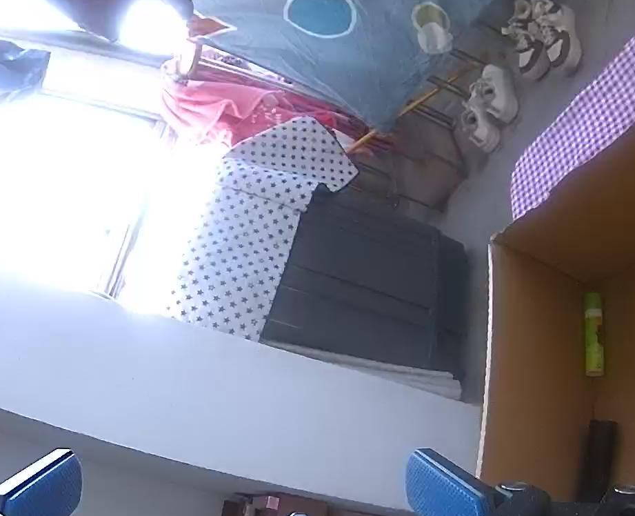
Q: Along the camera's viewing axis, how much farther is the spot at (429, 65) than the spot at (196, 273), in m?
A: 0.46 metres
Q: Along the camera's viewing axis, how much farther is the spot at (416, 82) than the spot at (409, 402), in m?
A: 0.55 metres
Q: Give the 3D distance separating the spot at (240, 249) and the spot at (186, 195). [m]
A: 0.78 metres
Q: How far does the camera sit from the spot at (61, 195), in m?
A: 1.84 metres
